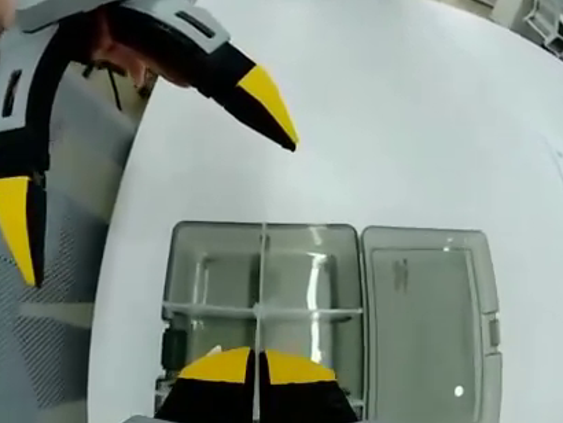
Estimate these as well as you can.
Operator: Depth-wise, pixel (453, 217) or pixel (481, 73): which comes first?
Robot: pixel (453, 217)
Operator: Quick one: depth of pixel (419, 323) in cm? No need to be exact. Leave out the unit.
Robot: 17
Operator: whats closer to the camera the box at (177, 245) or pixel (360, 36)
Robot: box at (177, 245)
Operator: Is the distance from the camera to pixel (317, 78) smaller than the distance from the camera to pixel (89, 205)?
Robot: no
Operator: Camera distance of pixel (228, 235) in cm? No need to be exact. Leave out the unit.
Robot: 18
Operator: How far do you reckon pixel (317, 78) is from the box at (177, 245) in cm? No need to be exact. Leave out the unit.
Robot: 25
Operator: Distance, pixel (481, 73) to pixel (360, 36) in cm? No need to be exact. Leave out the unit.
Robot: 22
